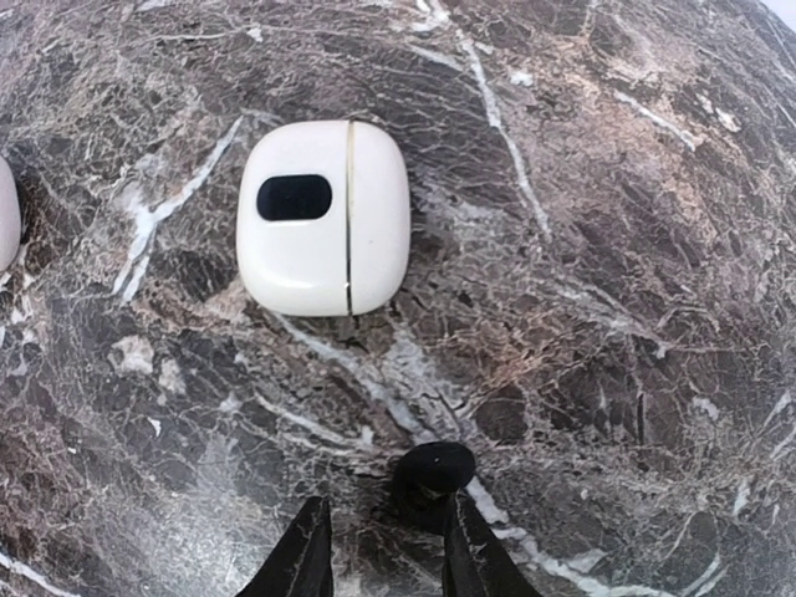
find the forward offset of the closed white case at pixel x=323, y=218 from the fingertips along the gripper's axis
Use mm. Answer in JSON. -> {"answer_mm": 34}
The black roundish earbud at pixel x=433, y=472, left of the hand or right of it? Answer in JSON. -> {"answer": "right"}
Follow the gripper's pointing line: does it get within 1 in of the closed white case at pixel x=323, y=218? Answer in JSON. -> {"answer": false}
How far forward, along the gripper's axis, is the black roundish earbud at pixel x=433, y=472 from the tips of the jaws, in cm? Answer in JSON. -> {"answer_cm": 1.8}
